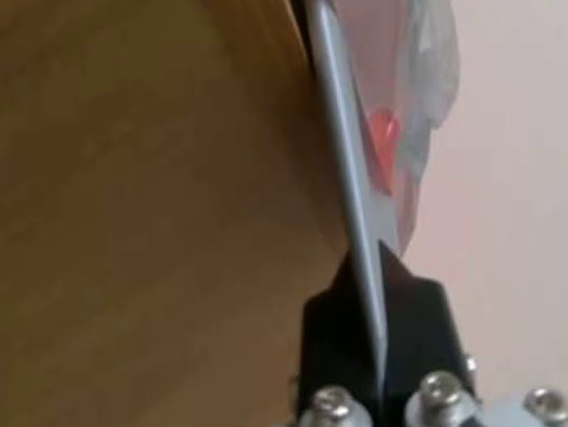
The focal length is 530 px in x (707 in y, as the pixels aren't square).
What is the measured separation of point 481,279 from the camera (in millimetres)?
359

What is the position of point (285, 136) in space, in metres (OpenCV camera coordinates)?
(0.001, -0.013, 0.114)

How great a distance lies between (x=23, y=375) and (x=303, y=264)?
0.257ft

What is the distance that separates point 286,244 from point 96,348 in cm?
5.6

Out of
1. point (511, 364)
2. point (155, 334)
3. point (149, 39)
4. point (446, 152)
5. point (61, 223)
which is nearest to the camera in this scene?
point (149, 39)

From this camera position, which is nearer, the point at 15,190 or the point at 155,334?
the point at 15,190

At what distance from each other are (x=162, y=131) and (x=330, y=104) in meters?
0.03

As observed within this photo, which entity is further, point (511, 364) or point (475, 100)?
point (475, 100)

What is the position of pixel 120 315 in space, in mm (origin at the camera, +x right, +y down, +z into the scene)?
(-42, 20, 141)

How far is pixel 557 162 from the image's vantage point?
1.203 feet

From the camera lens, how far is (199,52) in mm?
97

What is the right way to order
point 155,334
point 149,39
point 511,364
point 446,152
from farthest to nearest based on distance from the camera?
point 446,152 → point 511,364 → point 155,334 → point 149,39

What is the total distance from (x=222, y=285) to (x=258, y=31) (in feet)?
0.20

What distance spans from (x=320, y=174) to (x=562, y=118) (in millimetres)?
327

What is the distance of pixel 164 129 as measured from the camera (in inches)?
4.18

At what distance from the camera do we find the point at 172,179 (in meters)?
0.12

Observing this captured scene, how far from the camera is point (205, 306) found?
14.7 cm

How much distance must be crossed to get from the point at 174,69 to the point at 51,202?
36mm

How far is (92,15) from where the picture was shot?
0.09m

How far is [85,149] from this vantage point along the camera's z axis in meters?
0.11

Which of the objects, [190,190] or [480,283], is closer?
[190,190]

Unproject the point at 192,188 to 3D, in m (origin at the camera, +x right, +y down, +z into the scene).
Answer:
(-0.020, -0.004, 0.118)

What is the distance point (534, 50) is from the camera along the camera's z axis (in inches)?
15.89
